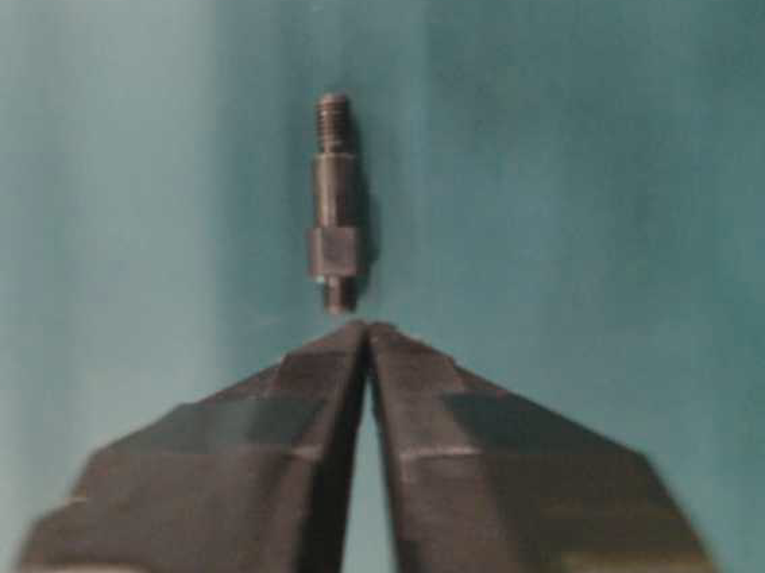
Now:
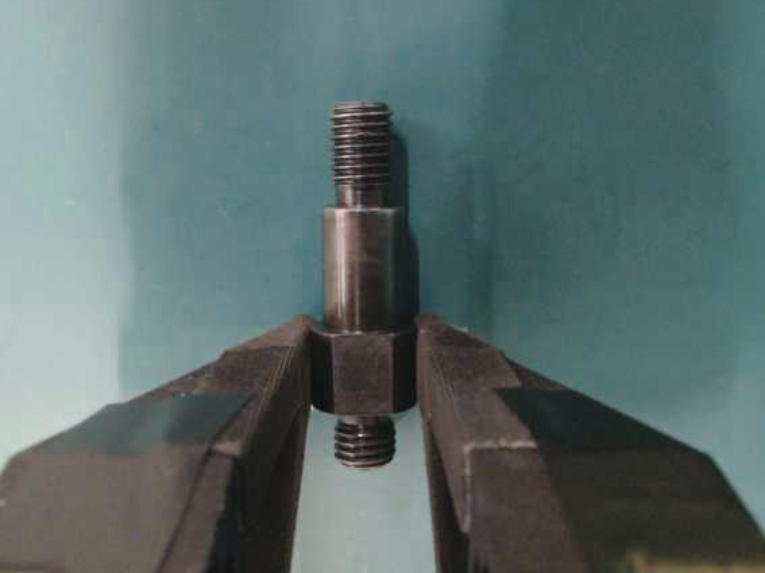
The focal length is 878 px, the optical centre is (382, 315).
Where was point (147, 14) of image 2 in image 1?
[197, 49]
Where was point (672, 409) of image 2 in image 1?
[500, 269]
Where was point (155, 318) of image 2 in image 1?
[199, 218]
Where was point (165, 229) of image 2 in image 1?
[205, 167]
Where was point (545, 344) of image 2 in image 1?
[422, 230]
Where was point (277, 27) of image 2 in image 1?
[266, 55]
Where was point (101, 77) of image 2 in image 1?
[172, 83]
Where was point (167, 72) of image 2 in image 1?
[208, 80]
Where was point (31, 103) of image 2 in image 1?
[134, 97]
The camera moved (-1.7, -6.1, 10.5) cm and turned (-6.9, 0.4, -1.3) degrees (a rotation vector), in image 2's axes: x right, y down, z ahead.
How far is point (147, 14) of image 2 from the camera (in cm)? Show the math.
Same point in image 1: (197, 49)
Lens distortion: small
With the camera's turn undone = (197, 49) rotated by (6.9, -0.4, 1.3) degrees = (190, -76)
Shift in y = -76 − 14 = -90 px
Pixels from centre = -76 − 315 = -391 px
Depth = (focal length × move down − pixels from centre × move ahead) ÷ shift = (878 × (-6.1) − (-391) × 10.5) ÷ (-90) = (-5355.8 − (-4105.5)) ÷ (-90) = -1250.3 ÷ (-90) = 13.9 cm
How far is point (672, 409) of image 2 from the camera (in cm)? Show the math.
Same point in image 1: (500, 269)
Lens distortion: small
With the camera's turn undone = (500, 269) rotated by (6.9, -0.4, 1.3) degrees = (498, 165)
Shift in y = 165 − 409 = -244 px
Pixels from centre = 165 − 315 = -150 px
Depth = (focal length × move down − pixels from centre × move ahead) ÷ shift = (878 × (-6.1) − (-150) × 10.5) ÷ (-244) = (-5355.8 − (-1575)) ÷ (-244) = -3780.8 ÷ (-244) = 15.5 cm
